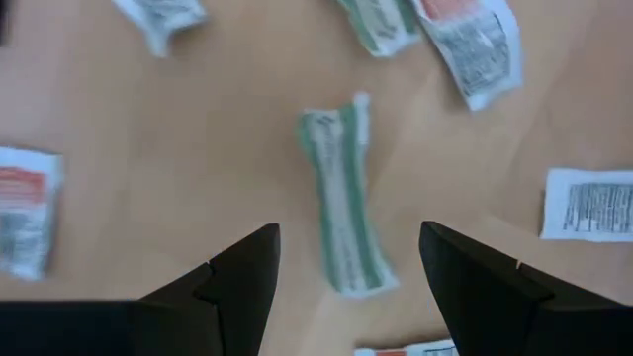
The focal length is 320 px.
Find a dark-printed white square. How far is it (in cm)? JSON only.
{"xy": [588, 202], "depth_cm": 13.2}
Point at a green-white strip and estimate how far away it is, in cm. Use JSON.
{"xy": [340, 198], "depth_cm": 13.7}
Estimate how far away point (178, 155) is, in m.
0.137
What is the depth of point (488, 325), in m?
0.070
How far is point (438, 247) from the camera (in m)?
0.091
